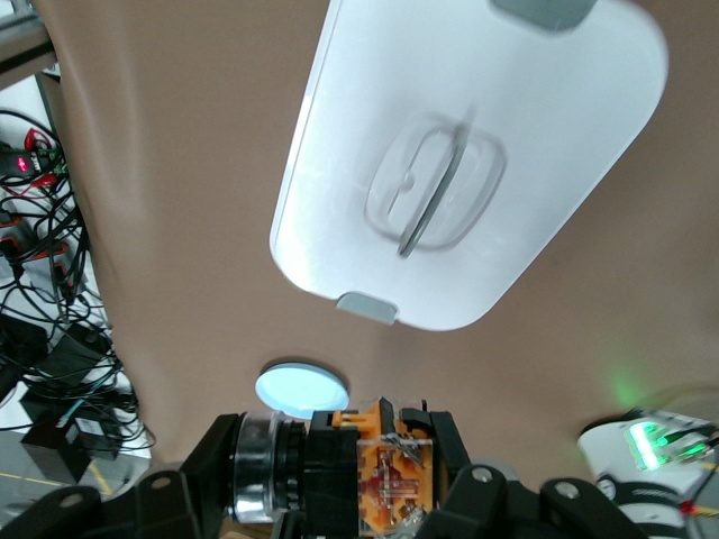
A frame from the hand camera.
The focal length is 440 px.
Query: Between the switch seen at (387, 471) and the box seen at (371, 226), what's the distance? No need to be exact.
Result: 28 cm
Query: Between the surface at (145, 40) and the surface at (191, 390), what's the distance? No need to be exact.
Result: 71 cm
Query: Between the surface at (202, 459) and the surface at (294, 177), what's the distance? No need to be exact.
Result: 28 cm
